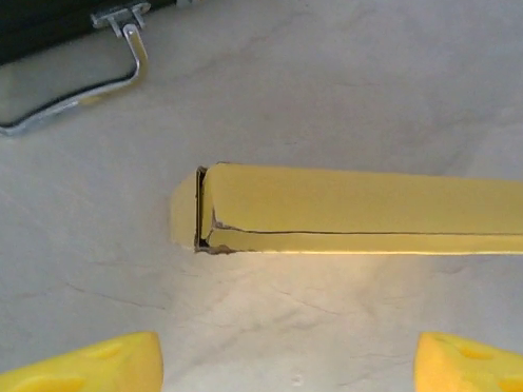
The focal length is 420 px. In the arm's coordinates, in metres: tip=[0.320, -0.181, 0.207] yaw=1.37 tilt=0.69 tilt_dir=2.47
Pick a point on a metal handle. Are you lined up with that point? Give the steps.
Metal handle: at (107, 20)
Going straight down, the gripper lands at: (185, 294)
Gap right in the image ~ -0.054 m
Gap up in the image ~ 0.159 m
Image right, in the arm's axes = (cos(yaw), sin(yaw)) = (cos(1.37), sin(1.37)) = (0.199, 0.980)
Image up, in the arm's axes = (-sin(yaw), cos(yaw)) = (-0.980, 0.199)
Move = gap right * image right + gap up * image up = -0.054 * (0.199, 0.980) + 0.159 * (-0.980, 0.199) = (-0.167, -0.021) m
New position = tip + move = (0.320, -0.181) + (-0.167, -0.021) = (0.153, -0.202) m
Distance to move = sqrt((-0.167)**2 + (-0.021)**2) = 0.168 m
Lined up (within 0.02 m)? 0.168 >= 0.02, so no
